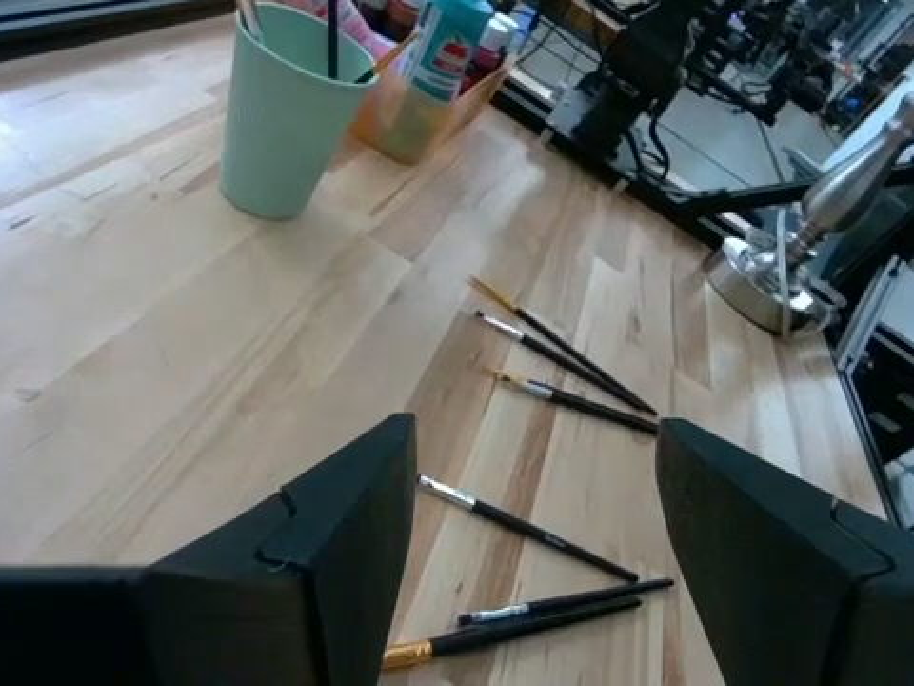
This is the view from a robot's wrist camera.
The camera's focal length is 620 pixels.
Query: If this photo were rotated 180 degrees, which side of the light green cup at pixel (x=278, y=109) would the teal bottle at pixel (x=448, y=54) be on: left or right?
Result: Left
Query: Cutting a strip off one side of this photo to lose the light green cup at pixel (x=278, y=109) but keep the teal bottle at pixel (x=448, y=54), which side should I cut, right or left?
Result: Left
